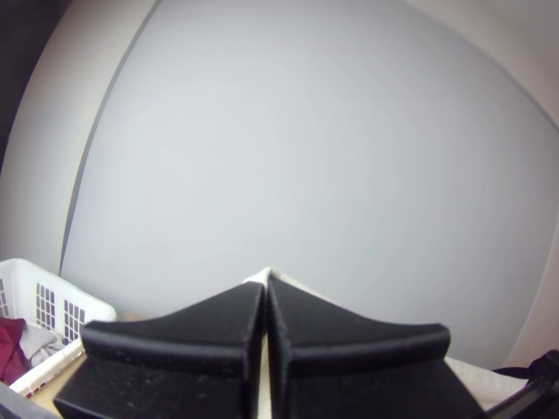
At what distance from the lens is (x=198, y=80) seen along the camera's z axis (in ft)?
2.318

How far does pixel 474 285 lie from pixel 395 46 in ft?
2.803

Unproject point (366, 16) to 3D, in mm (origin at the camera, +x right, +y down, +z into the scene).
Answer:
(306, -659, 707)

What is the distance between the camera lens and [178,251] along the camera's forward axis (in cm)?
71.1

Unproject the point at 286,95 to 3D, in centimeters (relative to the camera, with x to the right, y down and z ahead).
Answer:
(2.4, -32.4, 71.1)

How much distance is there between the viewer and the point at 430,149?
2.352ft

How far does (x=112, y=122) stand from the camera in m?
0.704

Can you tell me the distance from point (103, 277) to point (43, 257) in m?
0.325

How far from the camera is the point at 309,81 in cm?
71.1

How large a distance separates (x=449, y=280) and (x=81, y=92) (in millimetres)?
1419

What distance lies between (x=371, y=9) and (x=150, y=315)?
125.8 centimetres

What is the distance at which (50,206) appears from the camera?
2.318ft

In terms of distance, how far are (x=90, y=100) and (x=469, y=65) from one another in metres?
1.384

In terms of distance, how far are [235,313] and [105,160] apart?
0.859 m

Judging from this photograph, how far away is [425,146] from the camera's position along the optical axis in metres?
0.717

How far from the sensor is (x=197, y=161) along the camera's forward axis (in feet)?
2.331

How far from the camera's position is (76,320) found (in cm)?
49.0

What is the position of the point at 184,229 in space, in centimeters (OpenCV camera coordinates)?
(-26.4, 5.5, 71.1)
